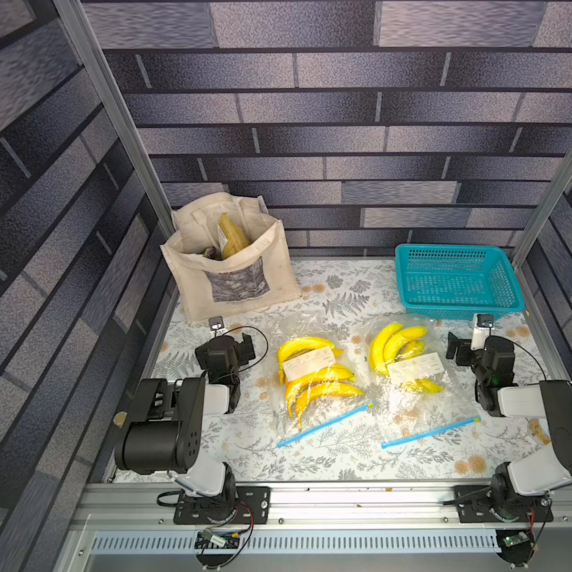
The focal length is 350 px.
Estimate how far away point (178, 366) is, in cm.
97.1
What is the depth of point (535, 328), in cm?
107.3
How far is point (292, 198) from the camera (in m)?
1.09
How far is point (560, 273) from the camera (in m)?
1.04
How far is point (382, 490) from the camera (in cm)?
78.9
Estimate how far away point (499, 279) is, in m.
1.09
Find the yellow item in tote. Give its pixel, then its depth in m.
(237, 238), 0.957 m
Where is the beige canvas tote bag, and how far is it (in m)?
(231, 256), 0.846 m
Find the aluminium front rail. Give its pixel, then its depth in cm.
(374, 505), 77.2 cm
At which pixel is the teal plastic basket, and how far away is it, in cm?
(438, 282), 117.0 cm
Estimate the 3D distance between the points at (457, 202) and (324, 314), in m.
0.56
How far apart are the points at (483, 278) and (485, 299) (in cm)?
8.3
